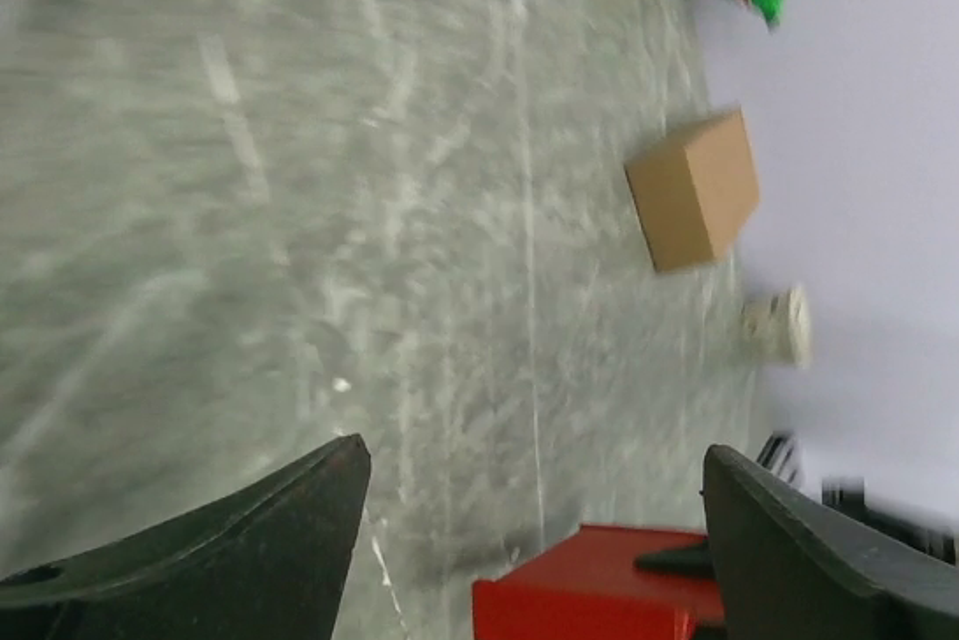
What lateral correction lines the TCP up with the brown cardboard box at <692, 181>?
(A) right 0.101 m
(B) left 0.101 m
A
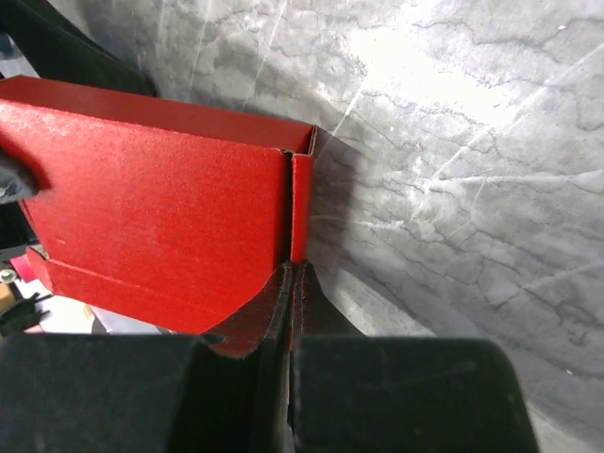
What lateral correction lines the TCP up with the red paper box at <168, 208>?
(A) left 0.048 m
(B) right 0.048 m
A
